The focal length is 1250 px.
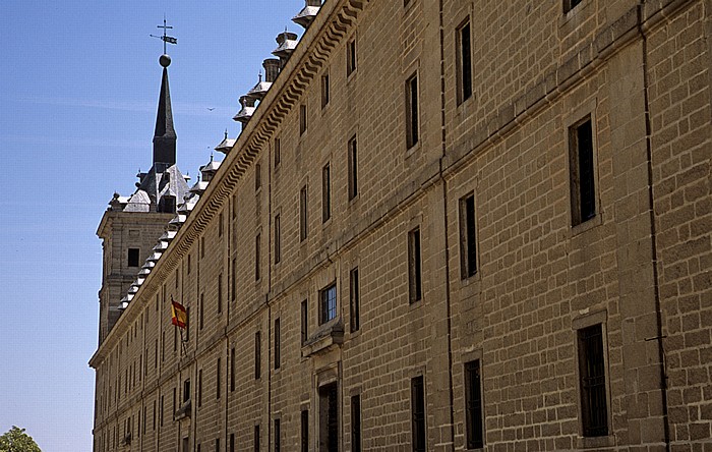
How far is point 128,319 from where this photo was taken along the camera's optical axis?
7706cm

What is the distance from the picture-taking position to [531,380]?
18969 millimetres

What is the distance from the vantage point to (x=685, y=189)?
586 inches

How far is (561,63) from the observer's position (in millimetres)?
18297

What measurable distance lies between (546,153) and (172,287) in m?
43.3

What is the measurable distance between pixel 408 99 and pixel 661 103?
10903mm

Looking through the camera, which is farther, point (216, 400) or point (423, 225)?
point (216, 400)

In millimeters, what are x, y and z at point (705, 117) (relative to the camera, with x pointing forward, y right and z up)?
(14570, 4073, 1263)

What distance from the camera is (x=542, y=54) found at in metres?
19.1

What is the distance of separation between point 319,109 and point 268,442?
10234mm

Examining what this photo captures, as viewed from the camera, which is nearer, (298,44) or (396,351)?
(396,351)

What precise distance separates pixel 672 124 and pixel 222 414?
3178cm

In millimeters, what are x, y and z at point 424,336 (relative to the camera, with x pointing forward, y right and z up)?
(23984, 1317, -2118)

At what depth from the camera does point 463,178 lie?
2222cm

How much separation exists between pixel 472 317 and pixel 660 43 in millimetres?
7357

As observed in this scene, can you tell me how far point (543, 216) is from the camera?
18.8 meters

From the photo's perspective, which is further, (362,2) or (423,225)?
(362,2)

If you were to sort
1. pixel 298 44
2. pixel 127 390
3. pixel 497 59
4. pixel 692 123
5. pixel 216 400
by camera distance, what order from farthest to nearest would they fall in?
pixel 127 390, pixel 216 400, pixel 298 44, pixel 497 59, pixel 692 123

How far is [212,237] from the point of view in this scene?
4984 cm

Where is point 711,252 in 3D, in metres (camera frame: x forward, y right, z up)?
(14.34, 4.08, -0.31)

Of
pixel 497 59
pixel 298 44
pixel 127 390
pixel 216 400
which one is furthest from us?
pixel 127 390

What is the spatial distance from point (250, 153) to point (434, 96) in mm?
18764

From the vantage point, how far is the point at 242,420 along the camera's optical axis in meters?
41.0
